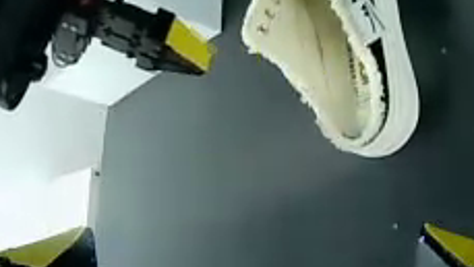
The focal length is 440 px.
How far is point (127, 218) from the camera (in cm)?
67.0
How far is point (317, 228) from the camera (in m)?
0.377
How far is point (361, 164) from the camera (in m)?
0.361
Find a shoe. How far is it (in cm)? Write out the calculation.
Pixel: (313, 15)
Edge pixels: (255, 53), (398, 18)
Size in pixels = √((398 − 255)² + (53 − 18)²) = 147 px
Real size ≈ 12.3 cm
Depth = focal length × real size / size in pixels = 440 × 12.3 / 147 = 36.8 cm
